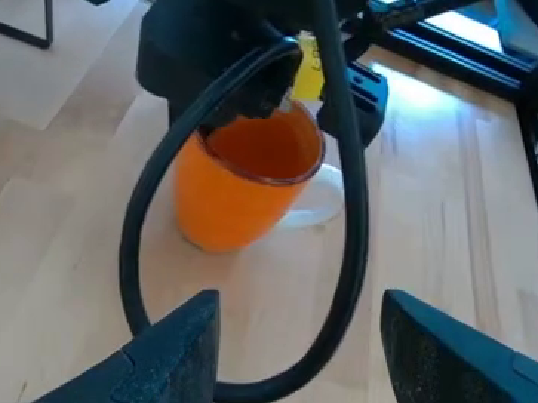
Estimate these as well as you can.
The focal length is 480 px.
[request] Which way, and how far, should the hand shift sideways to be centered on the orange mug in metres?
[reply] 0.024 to the left
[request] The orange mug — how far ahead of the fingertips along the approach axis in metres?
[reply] 0.181
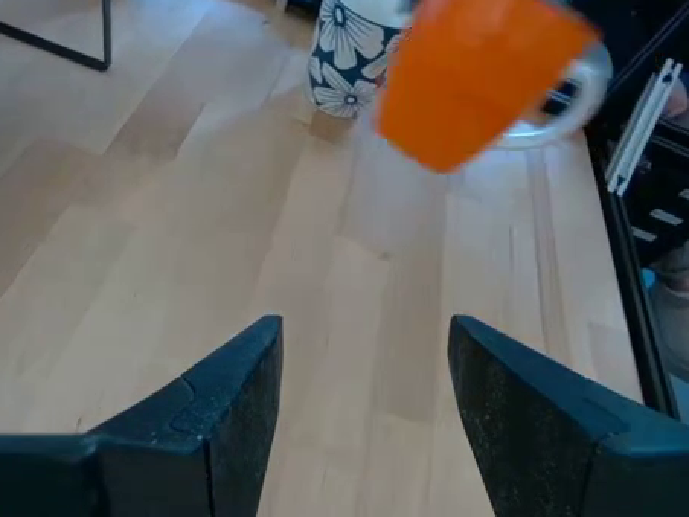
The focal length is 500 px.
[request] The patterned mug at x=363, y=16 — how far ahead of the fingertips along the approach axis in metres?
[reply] 0.352
